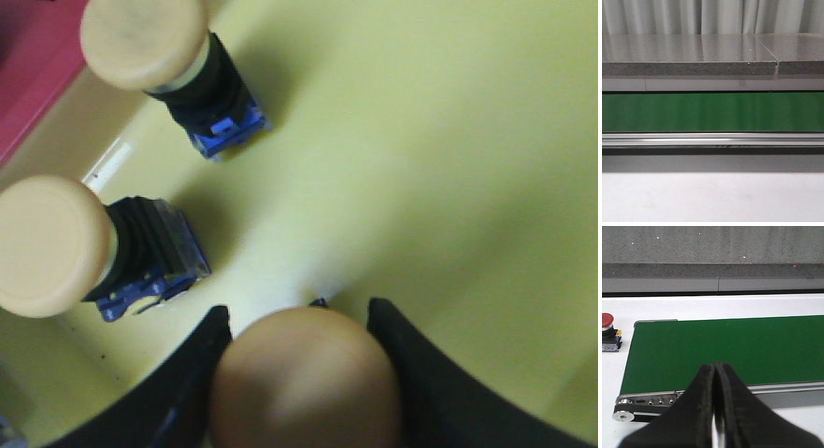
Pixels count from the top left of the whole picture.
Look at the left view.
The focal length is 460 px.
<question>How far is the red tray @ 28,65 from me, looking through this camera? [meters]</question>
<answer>0.226</answer>
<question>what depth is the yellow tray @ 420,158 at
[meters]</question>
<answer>0.183</answer>
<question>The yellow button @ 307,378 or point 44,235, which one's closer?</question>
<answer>yellow button @ 307,378</answer>
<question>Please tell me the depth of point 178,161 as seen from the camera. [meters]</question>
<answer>0.204</answer>
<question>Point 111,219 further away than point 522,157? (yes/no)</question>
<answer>No</answer>
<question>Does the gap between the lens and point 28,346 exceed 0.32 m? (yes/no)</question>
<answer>No</answer>
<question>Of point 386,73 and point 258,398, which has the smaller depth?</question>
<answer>point 258,398</answer>
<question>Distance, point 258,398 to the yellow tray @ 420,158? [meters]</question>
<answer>0.127</answer>
